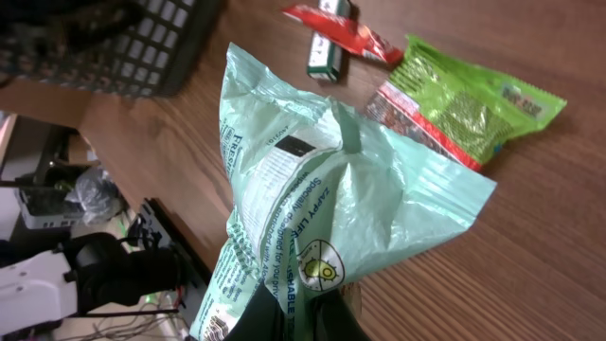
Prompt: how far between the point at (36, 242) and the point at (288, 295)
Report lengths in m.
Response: 2.800 m

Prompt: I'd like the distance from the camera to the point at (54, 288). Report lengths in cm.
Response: 31.0 cm

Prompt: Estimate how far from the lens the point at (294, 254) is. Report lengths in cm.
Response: 7.1 cm

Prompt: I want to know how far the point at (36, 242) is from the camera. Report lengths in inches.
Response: 83.7 in

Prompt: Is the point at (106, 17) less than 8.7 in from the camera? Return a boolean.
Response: False

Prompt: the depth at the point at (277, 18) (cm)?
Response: 43.4 cm

